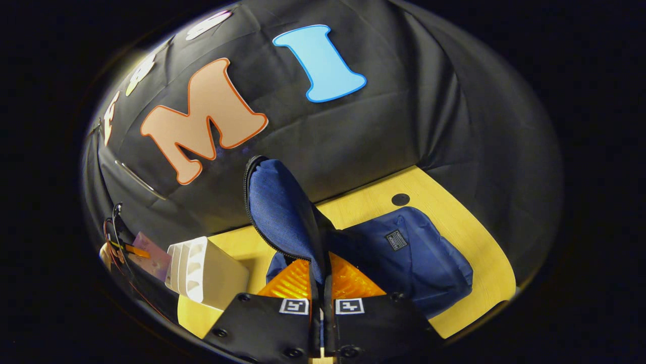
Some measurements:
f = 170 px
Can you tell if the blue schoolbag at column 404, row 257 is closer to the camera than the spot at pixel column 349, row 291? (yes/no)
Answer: No
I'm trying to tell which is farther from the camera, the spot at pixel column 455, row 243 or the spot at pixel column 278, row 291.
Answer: The spot at pixel column 455, row 243
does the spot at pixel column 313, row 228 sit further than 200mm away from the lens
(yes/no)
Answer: No
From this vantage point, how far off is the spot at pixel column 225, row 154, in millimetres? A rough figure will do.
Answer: ~378mm
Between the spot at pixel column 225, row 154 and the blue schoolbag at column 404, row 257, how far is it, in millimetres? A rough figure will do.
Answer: ~503mm
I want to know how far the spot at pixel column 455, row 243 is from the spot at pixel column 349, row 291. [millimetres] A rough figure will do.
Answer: ~326mm
